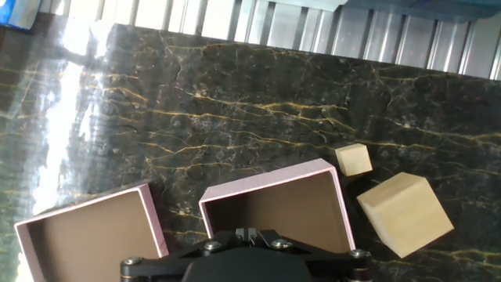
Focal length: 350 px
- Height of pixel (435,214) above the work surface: 90 millimeters
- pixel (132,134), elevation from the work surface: 0 millimeters
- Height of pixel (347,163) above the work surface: 29 millimeters
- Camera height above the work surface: 432 millimeters
